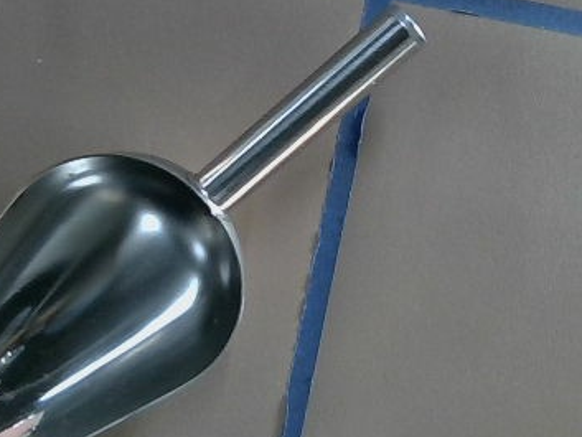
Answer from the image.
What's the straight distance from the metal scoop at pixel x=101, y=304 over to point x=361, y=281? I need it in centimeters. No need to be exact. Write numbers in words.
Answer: Eleven centimetres
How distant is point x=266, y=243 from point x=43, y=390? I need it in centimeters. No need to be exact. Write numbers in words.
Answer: Eleven centimetres
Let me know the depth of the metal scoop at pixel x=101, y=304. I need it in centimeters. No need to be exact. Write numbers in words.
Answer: Twenty-nine centimetres
